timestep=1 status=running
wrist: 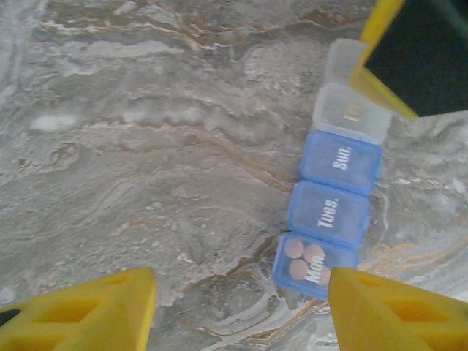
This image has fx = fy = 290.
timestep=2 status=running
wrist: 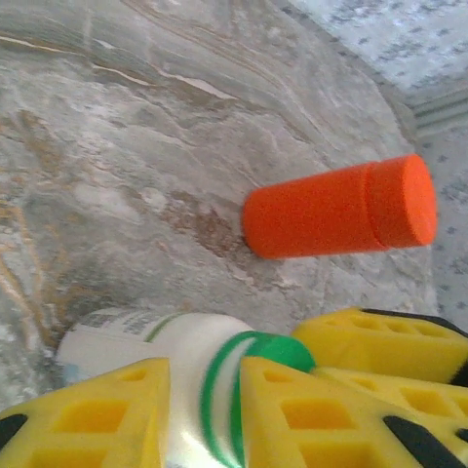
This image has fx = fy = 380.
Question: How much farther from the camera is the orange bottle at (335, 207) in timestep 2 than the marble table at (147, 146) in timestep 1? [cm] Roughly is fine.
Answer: 3

